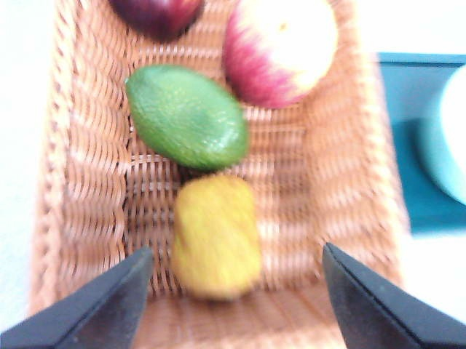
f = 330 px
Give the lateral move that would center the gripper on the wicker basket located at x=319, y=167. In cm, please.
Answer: right: 5.6 cm
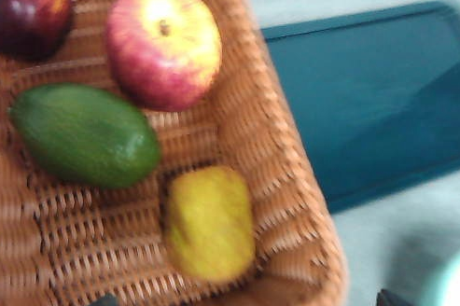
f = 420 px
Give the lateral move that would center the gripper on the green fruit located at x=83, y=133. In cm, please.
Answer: left: 9.2 cm
